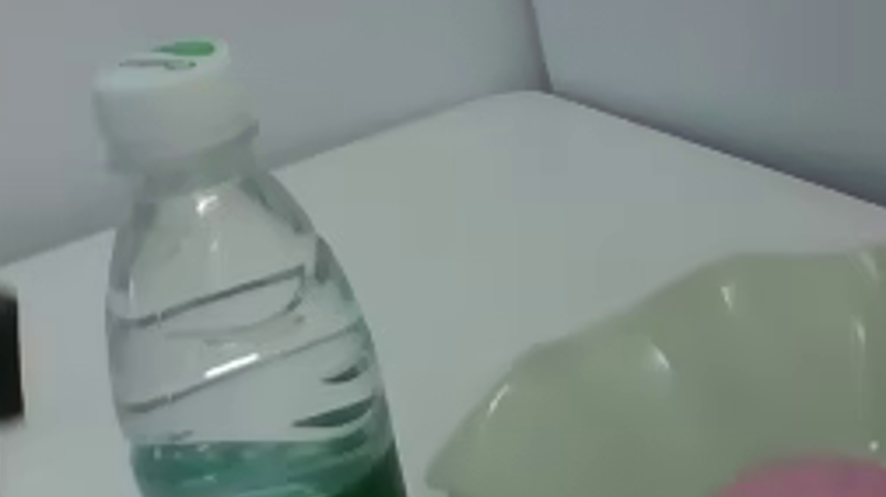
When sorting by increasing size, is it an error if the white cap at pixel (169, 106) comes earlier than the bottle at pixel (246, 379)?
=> No.
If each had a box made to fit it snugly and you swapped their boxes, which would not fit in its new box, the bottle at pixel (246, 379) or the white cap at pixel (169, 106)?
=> The bottle.
